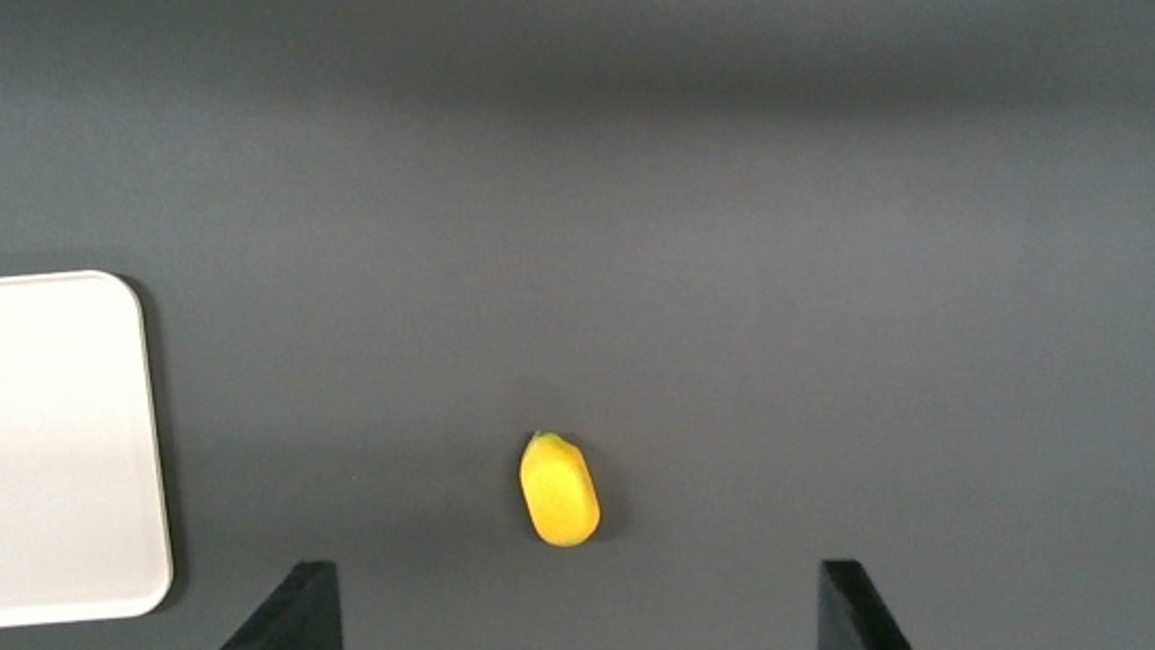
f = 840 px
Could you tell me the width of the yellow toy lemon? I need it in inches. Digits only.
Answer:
1.9
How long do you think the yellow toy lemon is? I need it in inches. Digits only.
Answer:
3.3
